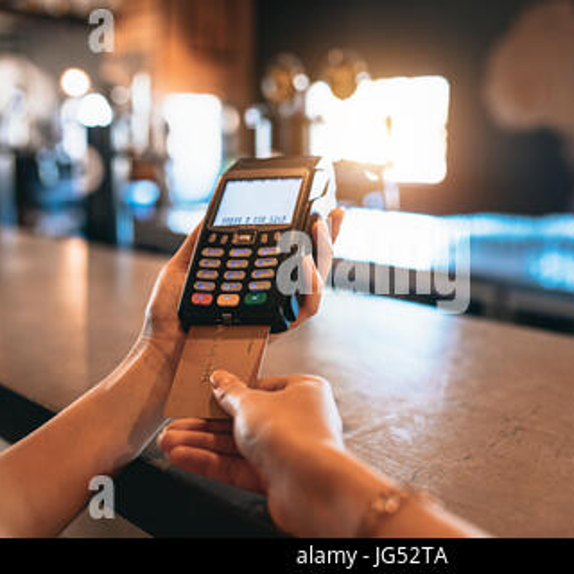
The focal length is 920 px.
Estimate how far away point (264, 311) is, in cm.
67.6
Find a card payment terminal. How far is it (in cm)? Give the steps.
Position in the image: (244, 271)
Edges: (185, 415), (289, 158)
Size in pixels = √((289 - 185)² + (415 - 158)²) = 277 px
Actual size ≈ 21.4 cm
Depth = focal length × actual size / size in pixels = 920 × 21.4 / 277 = 71.1 cm
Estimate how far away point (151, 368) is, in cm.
68.4
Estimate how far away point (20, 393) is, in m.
0.753
